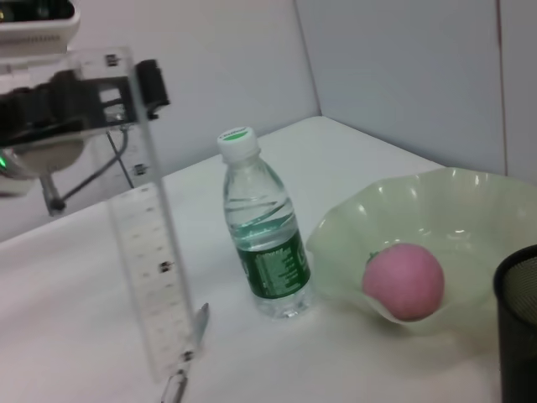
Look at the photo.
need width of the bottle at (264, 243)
5.8 centimeters

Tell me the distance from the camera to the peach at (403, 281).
40.0 centimeters

